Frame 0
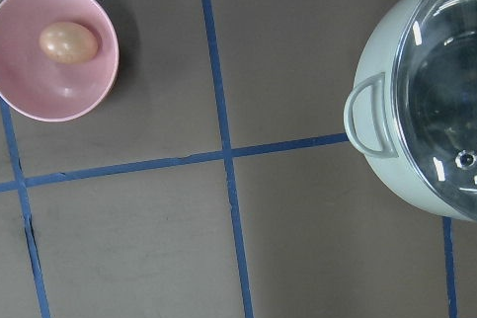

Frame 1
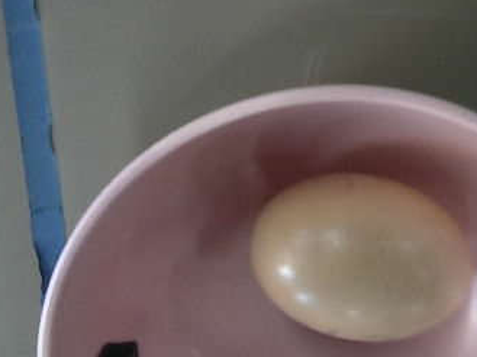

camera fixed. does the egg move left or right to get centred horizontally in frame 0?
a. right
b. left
a. right
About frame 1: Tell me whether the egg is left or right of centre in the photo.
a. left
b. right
b. right
